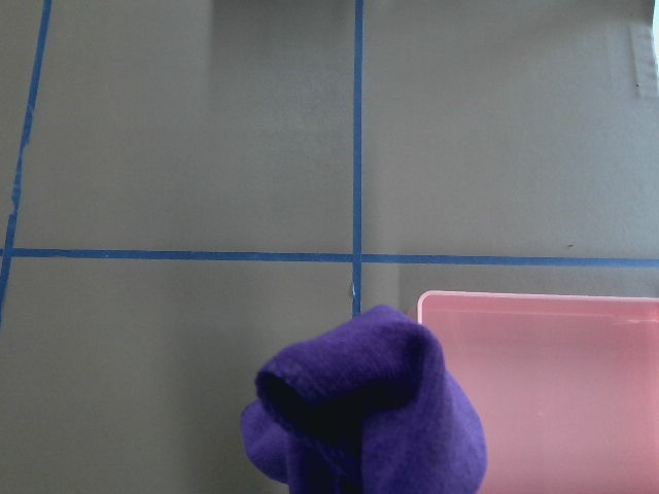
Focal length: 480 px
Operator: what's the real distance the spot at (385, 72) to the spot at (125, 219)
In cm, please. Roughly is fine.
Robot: 37 centimeters.
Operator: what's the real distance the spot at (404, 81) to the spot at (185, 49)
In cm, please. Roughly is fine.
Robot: 28 centimeters.
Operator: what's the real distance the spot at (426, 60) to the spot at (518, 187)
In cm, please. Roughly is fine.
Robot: 20 centimeters.
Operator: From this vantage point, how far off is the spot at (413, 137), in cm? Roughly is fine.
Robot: 60 centimeters.
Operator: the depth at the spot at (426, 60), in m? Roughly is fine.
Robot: 0.62 meters.
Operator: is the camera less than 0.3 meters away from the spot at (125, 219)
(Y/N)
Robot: N.
